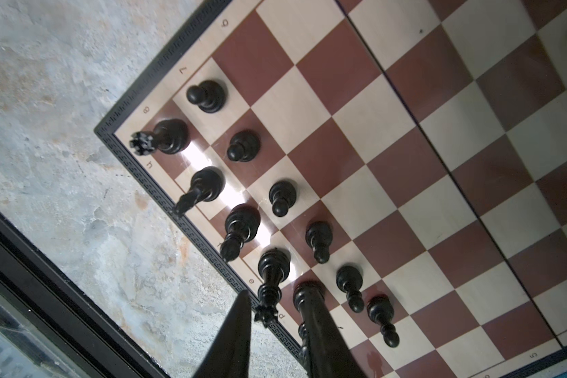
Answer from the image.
Suppose the slim black plastic chessman at x=167, y=139 moved straight down the image without any sideways drift. Would it end up in the right half of the frame?

no

To hide the part of the board at x=409, y=87, which half of the photo should you cover, the left or right?

right

